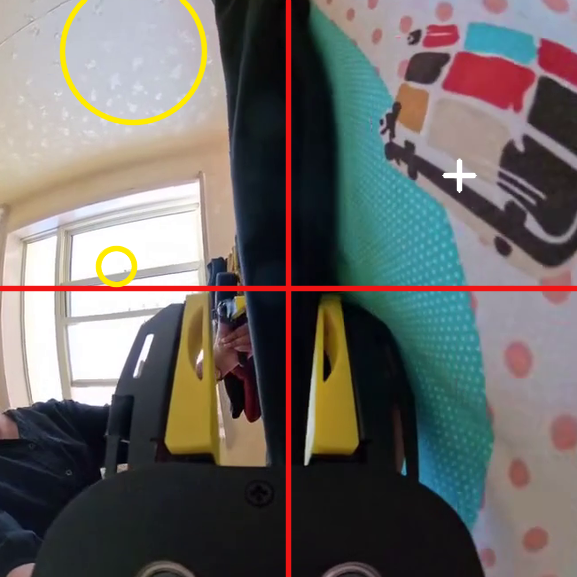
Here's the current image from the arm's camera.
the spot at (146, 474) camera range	40 mm
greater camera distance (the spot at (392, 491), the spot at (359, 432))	the spot at (359, 432)
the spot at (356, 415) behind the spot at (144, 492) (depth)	31 mm
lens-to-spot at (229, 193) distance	1562 mm
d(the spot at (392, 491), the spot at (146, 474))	56 mm
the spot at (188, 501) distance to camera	37 mm
